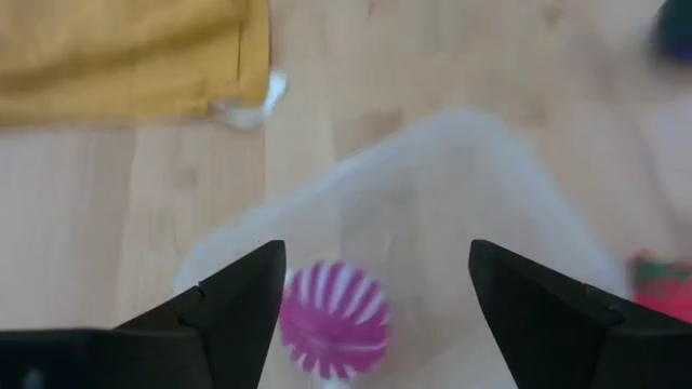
fingertip-to-striped magenta fruit located at (334, 318) displacement (m; count right and down and forward as positive) = (-0.017, +0.049, +0.033)
